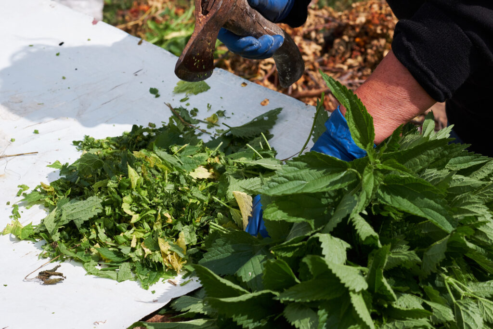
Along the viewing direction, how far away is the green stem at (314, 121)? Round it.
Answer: 0.71 m
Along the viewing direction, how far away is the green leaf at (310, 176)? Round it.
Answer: 0.54 m
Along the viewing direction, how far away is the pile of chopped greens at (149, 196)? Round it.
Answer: 0.71 m
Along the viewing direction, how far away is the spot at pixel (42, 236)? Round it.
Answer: 0.71 m
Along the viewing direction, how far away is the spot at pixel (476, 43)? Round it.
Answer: 0.59 m
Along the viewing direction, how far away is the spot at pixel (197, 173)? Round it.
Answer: 0.75 m
